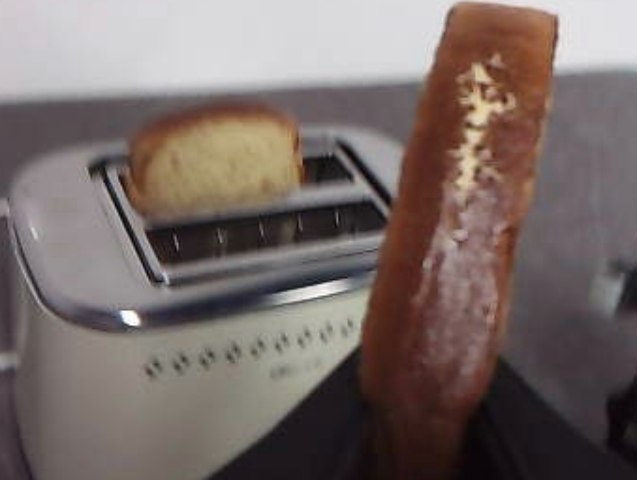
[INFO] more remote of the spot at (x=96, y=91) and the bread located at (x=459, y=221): spot at (x=96, y=91)
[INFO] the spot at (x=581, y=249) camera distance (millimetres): 848
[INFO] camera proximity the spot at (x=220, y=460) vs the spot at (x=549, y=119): spot at (x=220, y=460)
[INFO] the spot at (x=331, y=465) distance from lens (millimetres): 91
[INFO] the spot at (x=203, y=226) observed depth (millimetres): 486
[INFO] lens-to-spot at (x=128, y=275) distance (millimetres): 447
